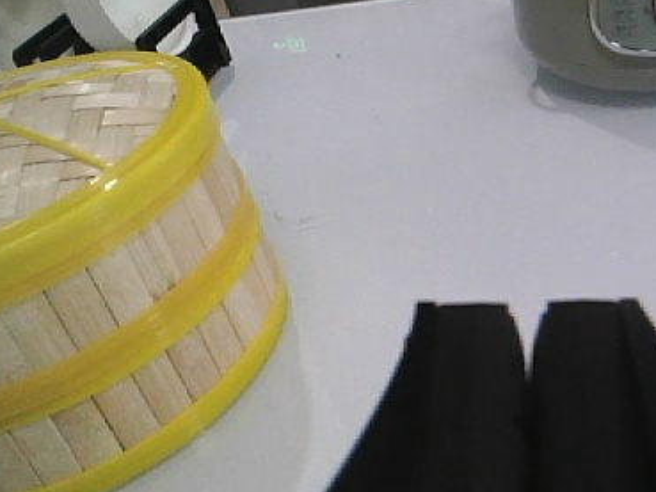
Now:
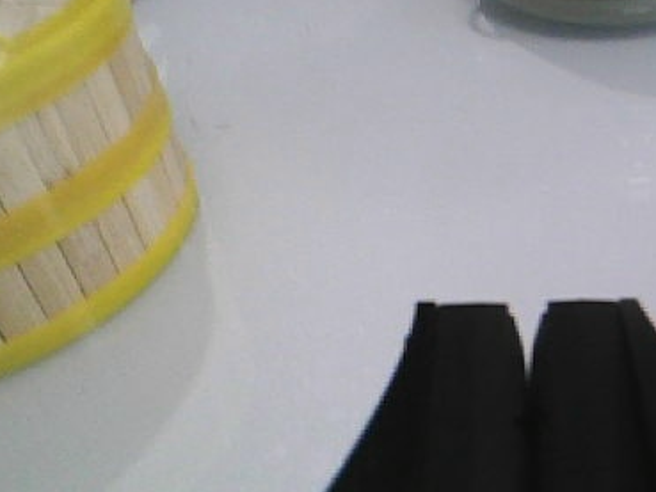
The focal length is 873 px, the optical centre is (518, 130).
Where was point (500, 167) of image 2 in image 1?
[570, 242]
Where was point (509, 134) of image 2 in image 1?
[576, 207]
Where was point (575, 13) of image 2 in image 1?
[631, 81]
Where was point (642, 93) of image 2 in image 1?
out of view
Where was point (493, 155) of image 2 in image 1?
[562, 229]
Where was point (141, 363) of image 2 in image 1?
[246, 459]
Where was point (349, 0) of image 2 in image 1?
[412, 83]
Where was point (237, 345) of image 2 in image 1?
[334, 436]
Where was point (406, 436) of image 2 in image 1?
on the gripper
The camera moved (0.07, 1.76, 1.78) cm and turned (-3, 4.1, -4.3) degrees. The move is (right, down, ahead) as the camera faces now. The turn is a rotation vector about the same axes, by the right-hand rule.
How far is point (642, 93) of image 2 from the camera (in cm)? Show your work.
Same point in image 1: out of view, so can't triangulate
Depth by eye ≈ 55.2 cm
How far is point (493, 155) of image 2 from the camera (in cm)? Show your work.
Same point in image 1: (562, 229)
Lens distortion: small
Corrected for the turn = (562, 229) rotated by (3, -4.1, 4.3) degrees = (494, 184)
Disparity in y = 184 - 155 = 29 px
Pixels from centre = 184 - 130 = 54 px
Depth = (focal length × move down - pixels from centre × move ahead) / disparity = (873 × 1.76 - 54 × 1.78) / 29 = (1536.48 - 96.12) / 29 = 1440.36 / 29 = 49.7 cm
